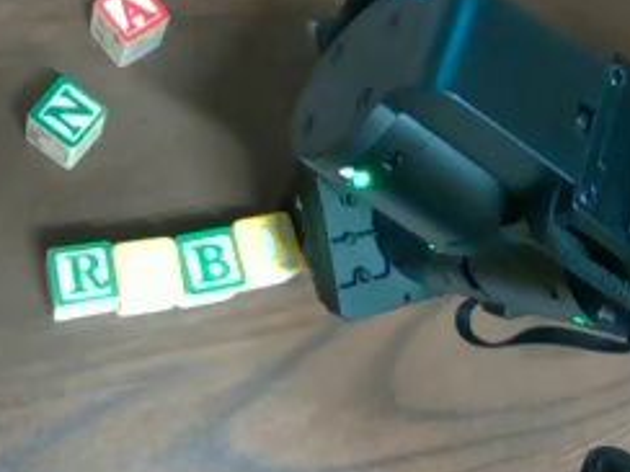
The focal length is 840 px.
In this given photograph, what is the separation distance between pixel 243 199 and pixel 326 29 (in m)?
0.12

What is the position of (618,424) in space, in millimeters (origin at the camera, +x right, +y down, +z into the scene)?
(157, 100, 487)

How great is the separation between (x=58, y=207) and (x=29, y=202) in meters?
0.01

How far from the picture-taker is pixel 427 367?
1.505 feet

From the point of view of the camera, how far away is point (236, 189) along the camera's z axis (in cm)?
44.8

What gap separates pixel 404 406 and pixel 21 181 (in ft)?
0.74

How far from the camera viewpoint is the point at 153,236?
1.396ft

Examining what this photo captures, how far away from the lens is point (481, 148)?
22.8 cm

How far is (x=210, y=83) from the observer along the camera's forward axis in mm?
460

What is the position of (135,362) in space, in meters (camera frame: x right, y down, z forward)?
(-0.089, 0.062, 0.406)

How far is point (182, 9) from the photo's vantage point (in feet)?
1.53

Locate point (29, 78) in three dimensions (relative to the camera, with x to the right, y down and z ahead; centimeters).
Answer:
(-15.1, -8.4, 42.4)

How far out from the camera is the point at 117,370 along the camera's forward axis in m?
0.40

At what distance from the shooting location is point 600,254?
24.4 centimetres

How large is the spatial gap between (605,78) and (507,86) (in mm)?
34

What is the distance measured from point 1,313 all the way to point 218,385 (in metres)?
0.11

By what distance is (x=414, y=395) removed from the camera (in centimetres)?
45.2

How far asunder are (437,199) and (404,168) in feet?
0.04
